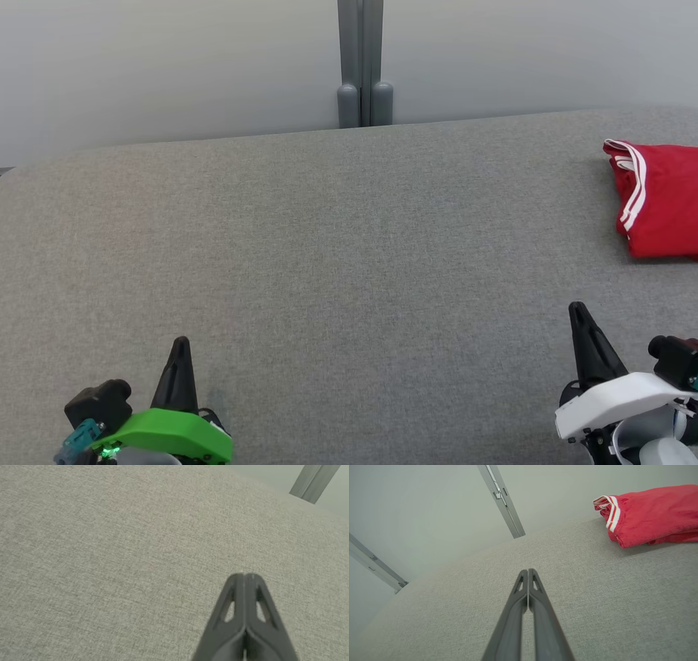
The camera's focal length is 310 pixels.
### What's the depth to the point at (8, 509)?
9.5 inches.

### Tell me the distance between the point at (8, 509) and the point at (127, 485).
4.0 inches.

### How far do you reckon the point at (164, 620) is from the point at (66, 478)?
6.4 inches.

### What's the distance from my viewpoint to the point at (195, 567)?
9.5 inches.

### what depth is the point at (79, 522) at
9.8 inches.

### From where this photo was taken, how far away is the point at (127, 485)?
11.9 inches.

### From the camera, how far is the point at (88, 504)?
10.5 inches.

